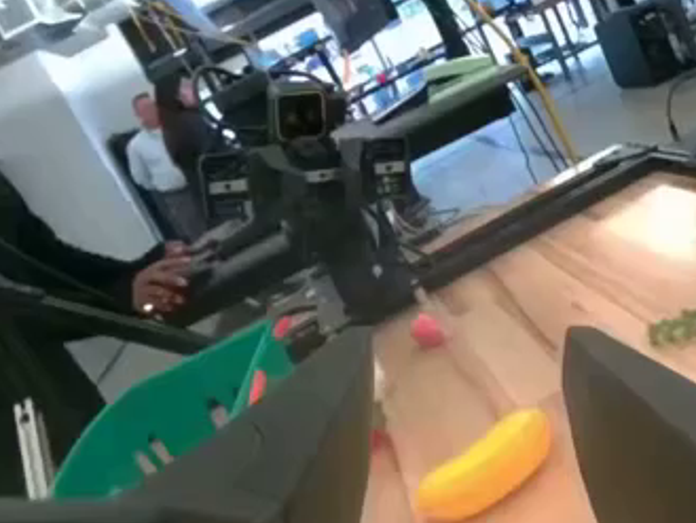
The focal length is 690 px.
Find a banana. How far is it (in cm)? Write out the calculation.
Position in the image: (481, 464)
Edges: (426, 515), (551, 423)
Size in pixels = √((551 - 426)² + (515 - 423)²) = 155 px
True size ≈ 9.1 cm
Depth = focal length × true size / size in pixels = 690 × 9.1 / 155 = 40.5 cm
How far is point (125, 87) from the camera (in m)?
4.700
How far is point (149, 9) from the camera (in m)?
4.670
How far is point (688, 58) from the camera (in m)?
4.241
